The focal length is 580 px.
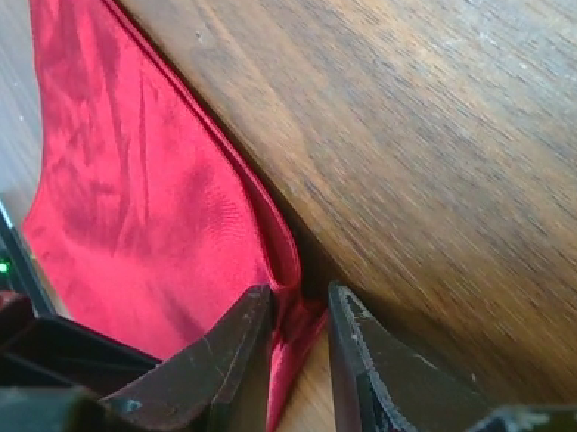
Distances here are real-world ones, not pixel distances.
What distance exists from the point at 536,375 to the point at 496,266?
0.02 meters

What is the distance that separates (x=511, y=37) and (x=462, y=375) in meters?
0.07

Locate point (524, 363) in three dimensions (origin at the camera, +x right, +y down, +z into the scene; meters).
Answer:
(0.045, 0.028, 0.108)

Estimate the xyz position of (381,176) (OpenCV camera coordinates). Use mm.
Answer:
(20, -9, 125)

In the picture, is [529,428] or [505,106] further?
[505,106]

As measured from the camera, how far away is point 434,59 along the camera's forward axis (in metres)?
0.10

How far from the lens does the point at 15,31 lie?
13.89 inches

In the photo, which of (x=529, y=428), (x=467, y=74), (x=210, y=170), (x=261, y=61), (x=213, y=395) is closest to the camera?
(x=529, y=428)

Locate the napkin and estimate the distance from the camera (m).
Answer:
(132,173), 0.240 m

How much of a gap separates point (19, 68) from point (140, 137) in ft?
0.65

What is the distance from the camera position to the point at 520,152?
0.10 m

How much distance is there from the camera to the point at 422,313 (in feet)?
0.42

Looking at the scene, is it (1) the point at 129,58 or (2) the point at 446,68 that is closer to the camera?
(2) the point at 446,68

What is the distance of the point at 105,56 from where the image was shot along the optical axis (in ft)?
0.75

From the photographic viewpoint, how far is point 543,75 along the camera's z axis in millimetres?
89

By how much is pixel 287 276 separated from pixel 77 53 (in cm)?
15.6

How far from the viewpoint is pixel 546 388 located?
10.5 cm

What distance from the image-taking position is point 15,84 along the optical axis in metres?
0.40
